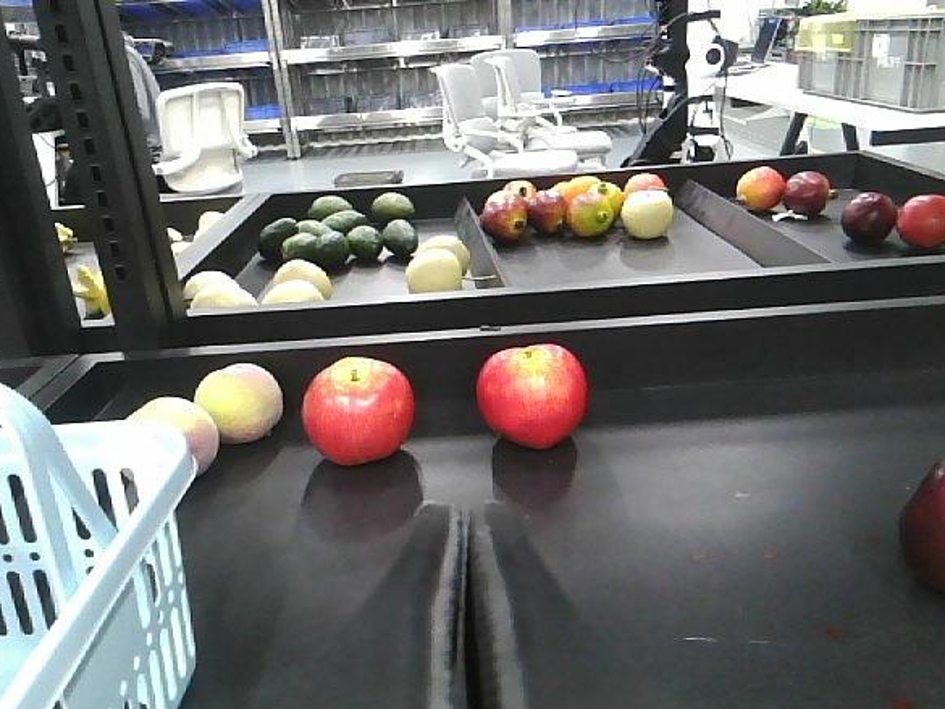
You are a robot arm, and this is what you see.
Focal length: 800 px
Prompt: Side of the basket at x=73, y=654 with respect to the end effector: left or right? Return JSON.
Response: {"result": "left"}

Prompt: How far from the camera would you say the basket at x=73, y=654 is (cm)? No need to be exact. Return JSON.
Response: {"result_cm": 31}

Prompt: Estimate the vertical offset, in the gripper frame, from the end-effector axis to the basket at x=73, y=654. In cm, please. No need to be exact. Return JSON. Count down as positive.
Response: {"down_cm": 14}

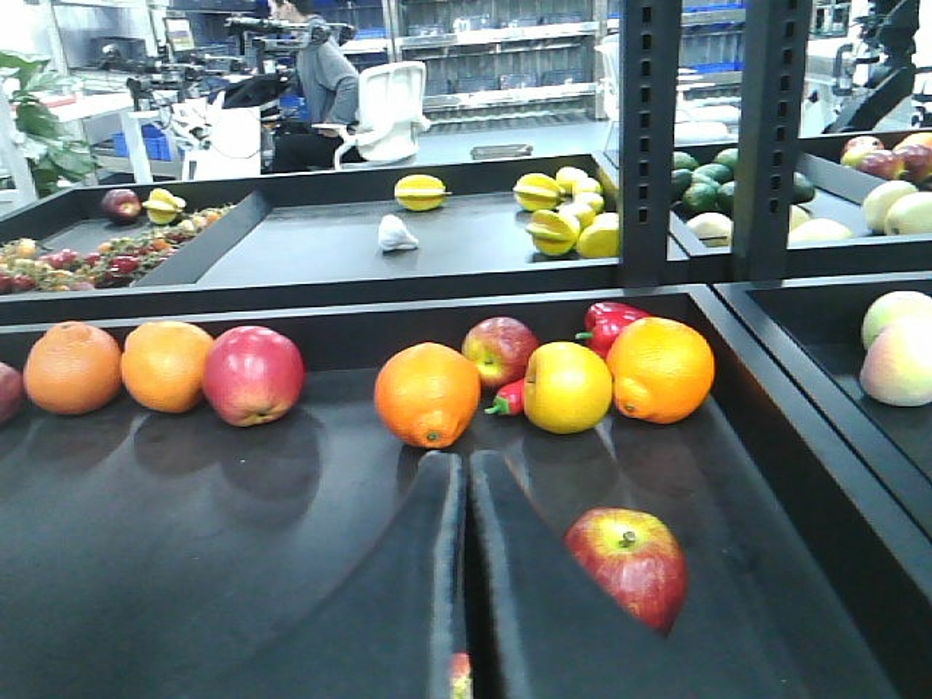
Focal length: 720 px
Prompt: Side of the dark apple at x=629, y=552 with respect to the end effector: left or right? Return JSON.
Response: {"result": "right"}

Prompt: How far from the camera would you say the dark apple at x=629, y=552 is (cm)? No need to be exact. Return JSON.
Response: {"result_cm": 40}

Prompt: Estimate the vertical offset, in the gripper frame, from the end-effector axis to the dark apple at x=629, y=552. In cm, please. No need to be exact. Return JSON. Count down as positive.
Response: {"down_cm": 19}

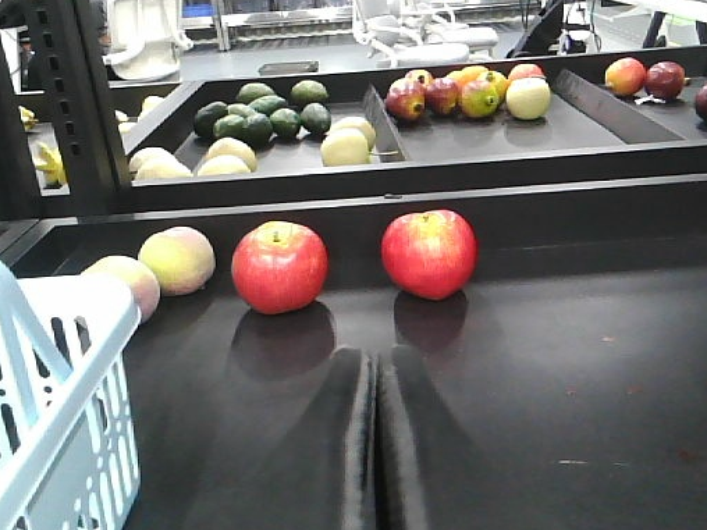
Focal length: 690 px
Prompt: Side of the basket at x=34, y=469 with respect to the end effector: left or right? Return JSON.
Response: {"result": "left"}

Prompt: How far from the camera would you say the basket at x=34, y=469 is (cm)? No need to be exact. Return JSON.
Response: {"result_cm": 31}

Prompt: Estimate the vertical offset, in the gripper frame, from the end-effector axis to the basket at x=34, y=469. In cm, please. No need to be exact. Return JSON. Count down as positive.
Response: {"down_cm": 14}

